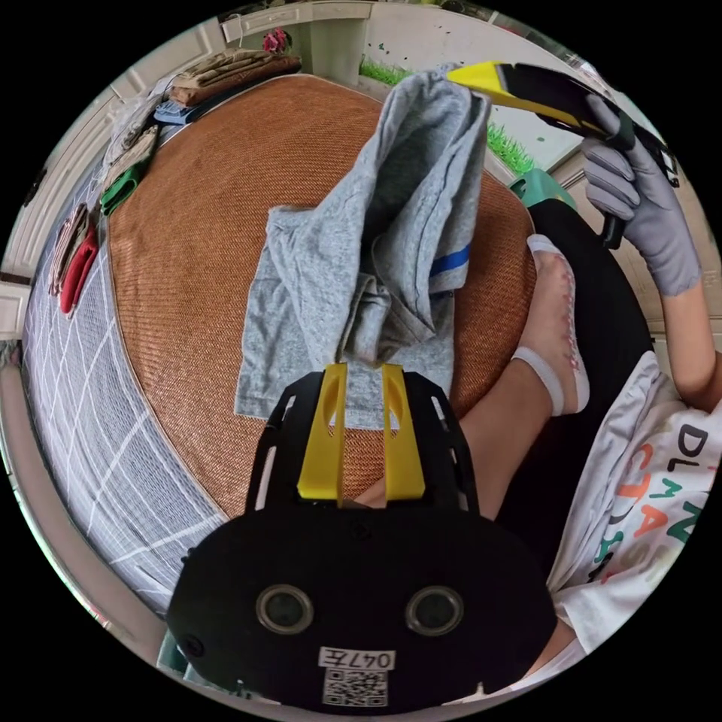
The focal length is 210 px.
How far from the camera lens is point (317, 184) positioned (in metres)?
0.298

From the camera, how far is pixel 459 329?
307mm

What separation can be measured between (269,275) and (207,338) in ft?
0.503

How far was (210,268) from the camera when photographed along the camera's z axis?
0.990ft

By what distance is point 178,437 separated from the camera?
30.5cm

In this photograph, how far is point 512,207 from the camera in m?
0.296

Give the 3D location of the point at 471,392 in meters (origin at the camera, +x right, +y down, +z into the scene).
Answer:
(0.173, 0.043, 0.312)

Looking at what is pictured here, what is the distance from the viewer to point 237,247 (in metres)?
0.301

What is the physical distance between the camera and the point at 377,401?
0.300 m

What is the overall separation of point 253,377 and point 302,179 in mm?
372

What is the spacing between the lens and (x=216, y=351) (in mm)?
307

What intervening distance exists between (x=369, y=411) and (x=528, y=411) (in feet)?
0.792

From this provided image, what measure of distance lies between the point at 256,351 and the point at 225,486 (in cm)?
27.0

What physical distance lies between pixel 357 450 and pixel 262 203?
46.9 centimetres

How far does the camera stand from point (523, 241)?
299 mm

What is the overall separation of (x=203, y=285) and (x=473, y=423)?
0.498 m

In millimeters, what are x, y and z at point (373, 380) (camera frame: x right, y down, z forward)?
(14, 21, 301)

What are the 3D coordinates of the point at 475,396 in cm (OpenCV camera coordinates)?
(18.2, 5.0, 31.4)
